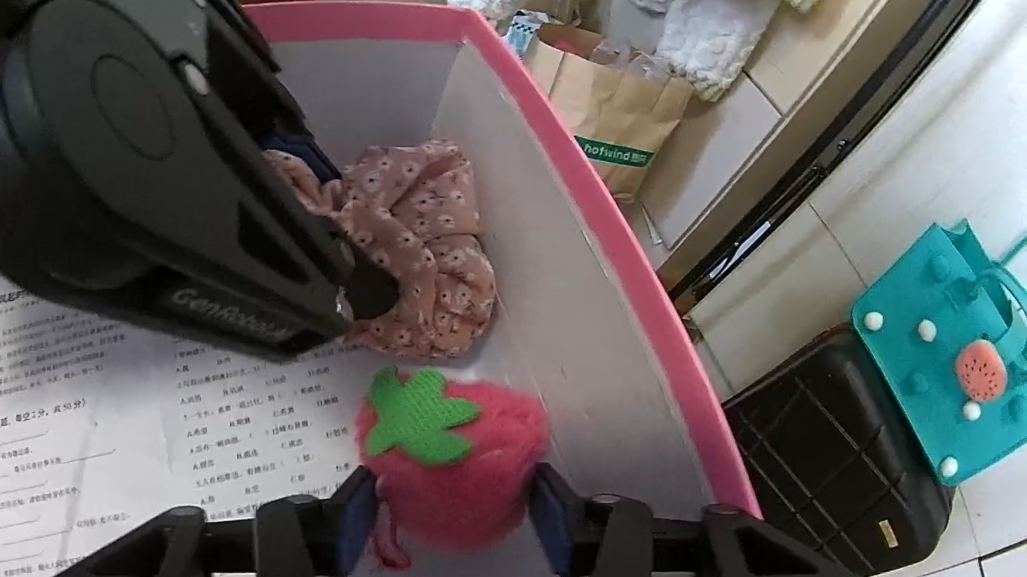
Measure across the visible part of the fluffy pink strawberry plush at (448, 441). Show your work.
True size ≈ 4.2 cm
Edges: (417, 537), (468, 382)
Size in the image = √((468 − 417)² + (537 − 382)²) = 163 px
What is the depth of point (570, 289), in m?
0.152
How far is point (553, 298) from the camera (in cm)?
15.9
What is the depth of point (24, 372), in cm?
16.7
